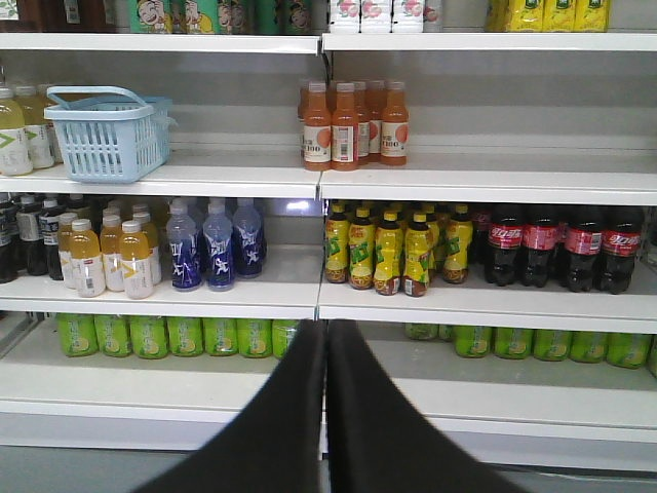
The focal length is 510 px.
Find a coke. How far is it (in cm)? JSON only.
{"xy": [541, 230], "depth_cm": 122.2}
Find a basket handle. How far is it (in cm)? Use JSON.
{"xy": [58, 89], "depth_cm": 101.2}
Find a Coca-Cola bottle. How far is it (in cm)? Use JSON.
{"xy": [507, 221], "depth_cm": 123.4}
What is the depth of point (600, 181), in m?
1.09
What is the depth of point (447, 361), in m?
1.41
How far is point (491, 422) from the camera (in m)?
1.20
